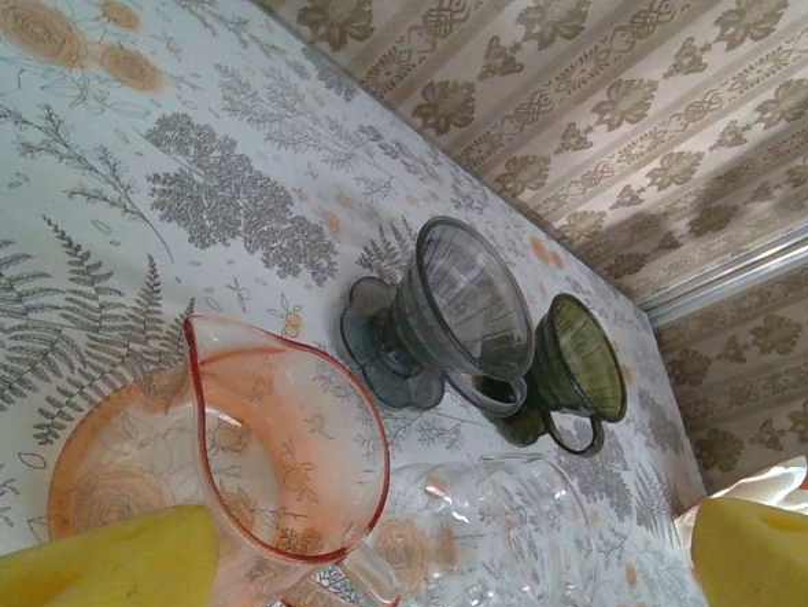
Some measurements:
> In this picture, the pink dripper at (262, 440) is left of the gripper or right?
left
> fingers to the grey dripper at (467, 309) how far
[mm]
272 mm
> How far does the arm still need to advance before the fingertips are even with the pink dripper at (262, 440) (mm)?
142 mm
